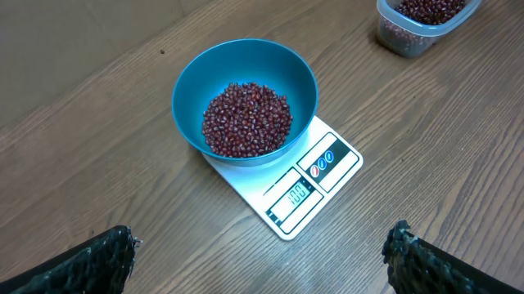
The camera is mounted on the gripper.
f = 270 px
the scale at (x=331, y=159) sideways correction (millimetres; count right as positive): +90
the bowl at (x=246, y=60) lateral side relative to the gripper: left
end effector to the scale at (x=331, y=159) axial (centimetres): 23.7
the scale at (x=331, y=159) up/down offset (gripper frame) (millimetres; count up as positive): -96
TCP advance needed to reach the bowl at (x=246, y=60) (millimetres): 305
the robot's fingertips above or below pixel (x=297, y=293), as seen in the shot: above
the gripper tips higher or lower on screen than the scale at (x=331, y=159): lower
